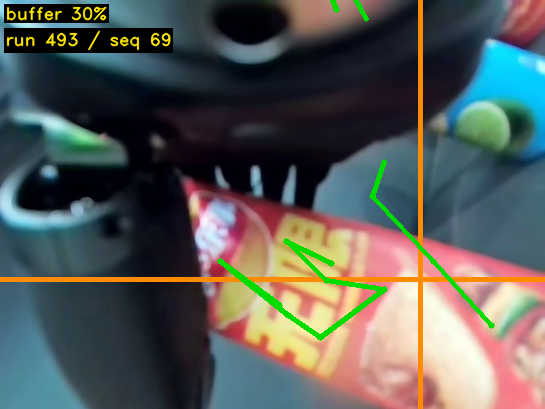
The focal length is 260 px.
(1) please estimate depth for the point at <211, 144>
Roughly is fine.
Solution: 63 millimetres
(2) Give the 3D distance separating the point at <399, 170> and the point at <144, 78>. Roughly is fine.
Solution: 352 millimetres
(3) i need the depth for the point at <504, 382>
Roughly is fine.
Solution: 73 millimetres
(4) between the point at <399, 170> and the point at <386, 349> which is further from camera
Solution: the point at <399, 170>
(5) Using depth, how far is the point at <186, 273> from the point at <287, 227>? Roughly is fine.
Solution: 36 millimetres
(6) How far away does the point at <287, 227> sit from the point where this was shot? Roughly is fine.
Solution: 89 millimetres
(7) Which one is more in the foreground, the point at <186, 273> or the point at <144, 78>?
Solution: the point at <144, 78>
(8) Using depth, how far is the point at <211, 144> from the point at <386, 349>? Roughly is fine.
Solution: 77 millimetres
